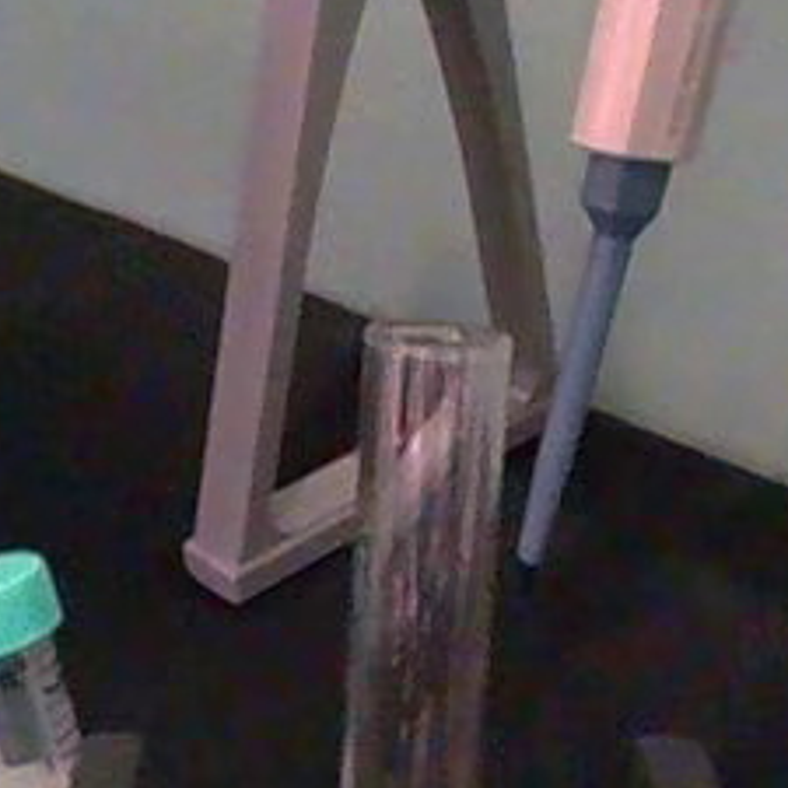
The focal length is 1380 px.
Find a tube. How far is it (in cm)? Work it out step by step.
Position in the image: (415, 593)
Opposite edges: (349, 690), (485, 699)
Size in the image = sqrt((485 - 349)^2 + (699 - 690)^2) = 136 px
Actual size ≈ 1.7 cm
Distance from the camera = focal length * actual size / size in the image = 1380 * 1.7 / 136 = 17.2 cm
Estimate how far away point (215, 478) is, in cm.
42.3
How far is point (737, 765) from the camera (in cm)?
35.3
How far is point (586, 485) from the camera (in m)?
0.477
